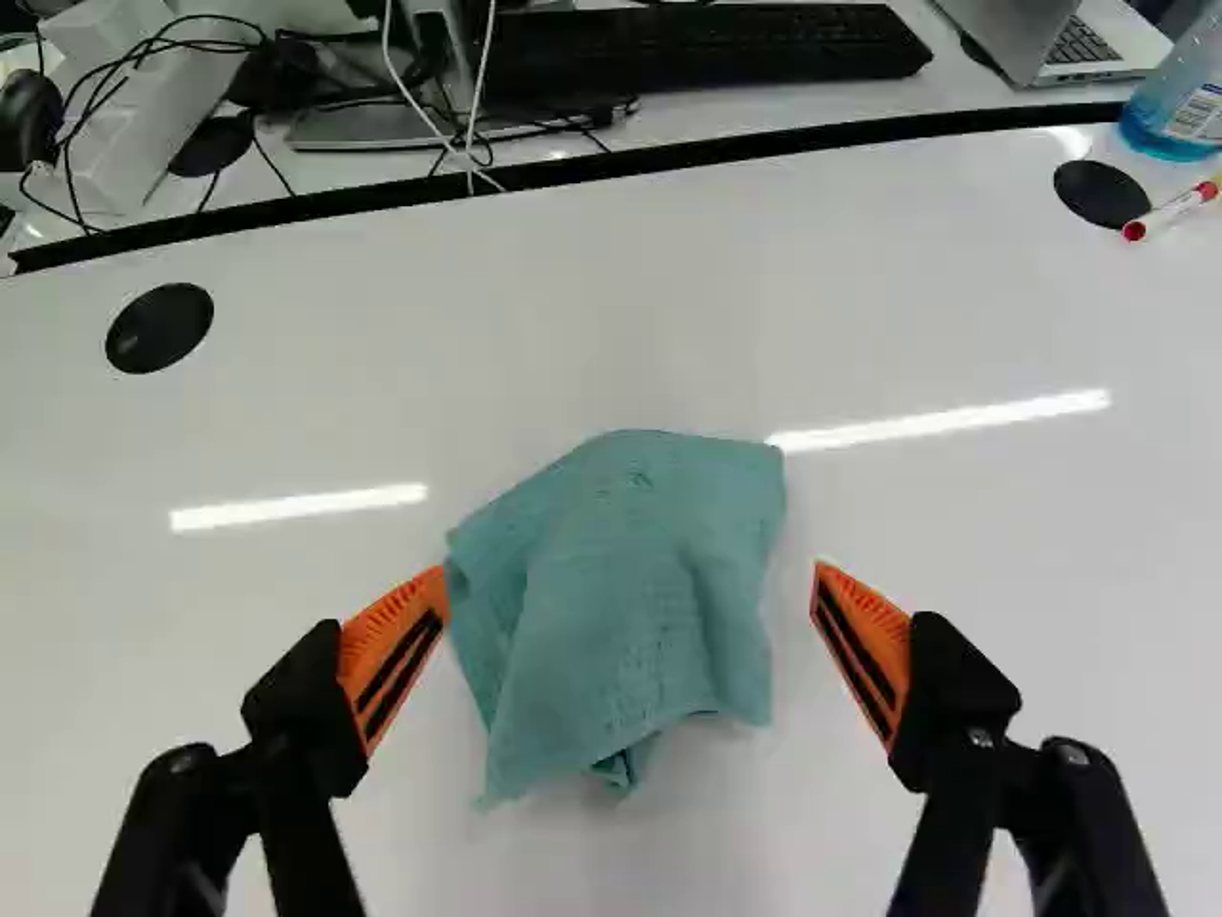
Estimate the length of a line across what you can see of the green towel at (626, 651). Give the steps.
Physical span ≈ 19.6 cm
Endpoints: (605, 433), (639, 778)
Span in the image = √((639 - 605)² + (778 - 433)²) = 347 px
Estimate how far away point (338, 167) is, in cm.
42.6
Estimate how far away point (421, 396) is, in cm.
33.9
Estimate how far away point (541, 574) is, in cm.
24.2
